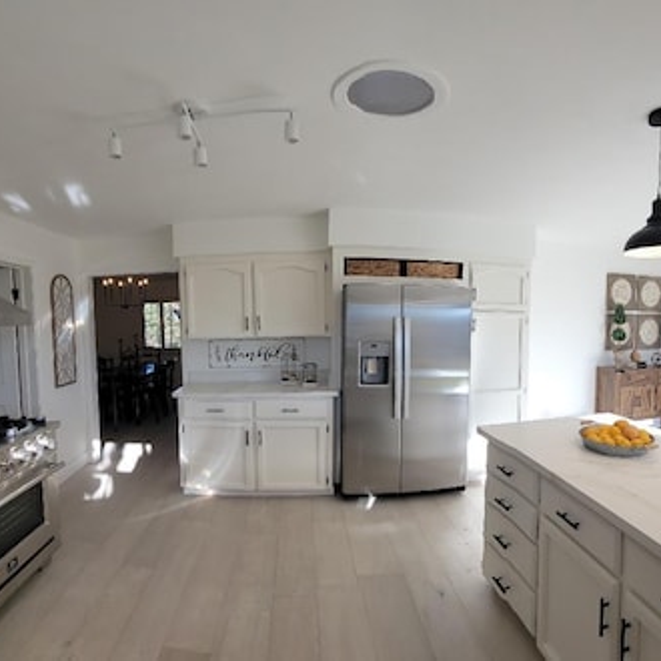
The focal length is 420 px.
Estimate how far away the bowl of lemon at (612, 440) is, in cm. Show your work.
Endpoints: (580, 437), (655, 437)
Actual size ≈ 33.5 cm
Apparent size = 655 - 580 = 75 px
Distance = focal length · actual size / apparent size = 420 · 33.5 / 75 = 187.6 cm
